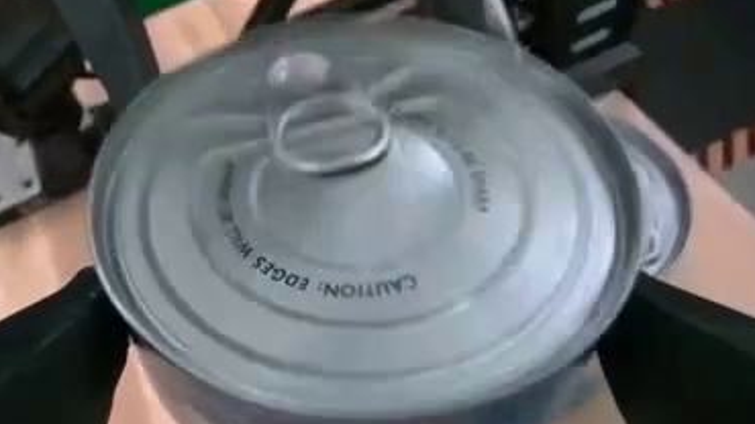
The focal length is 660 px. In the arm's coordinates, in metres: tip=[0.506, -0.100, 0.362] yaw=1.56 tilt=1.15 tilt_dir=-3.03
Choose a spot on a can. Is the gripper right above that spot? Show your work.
Can: pixel (368, 227)
Spot straight below the gripper: (357, 300)
Gap right in the image ≈ 0.006 m
Gap up in the image ≈ -0.002 m
Image right, in the arm's axes = (cos(yaw), sin(yaw)) = (cos(1.56), sin(1.56)) = (0.011, 1.000)
Image up, in the arm's axes = (-sin(yaw), cos(yaw)) = (-1.000, 0.011)
Move = gap right · image right + gap up · image up = 0.006 · (0.011, 1.000) + (-0.002) · (-1.000, 0.011) = (0.002, 0.006) m
New position = tip + move = (0.506, -0.100) + (0.002, 0.006) = (0.508, -0.094) m
Length of the move = √(0.002² + 0.006²) = 0.006 m
Lined up (within 0.02 m)? 0.006 < 0.02, so yes
